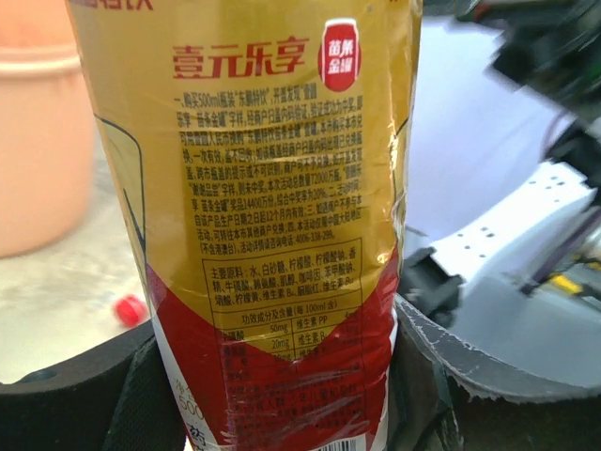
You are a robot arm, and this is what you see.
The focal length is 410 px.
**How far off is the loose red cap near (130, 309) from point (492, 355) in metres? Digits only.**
0.507

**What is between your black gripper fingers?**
A gold-and-red labelled drink bottle

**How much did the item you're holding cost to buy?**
Can't tell from the photo

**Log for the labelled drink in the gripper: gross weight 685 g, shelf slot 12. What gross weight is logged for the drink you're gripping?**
685 g

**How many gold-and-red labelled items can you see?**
There is one gold-and-red labelled item.

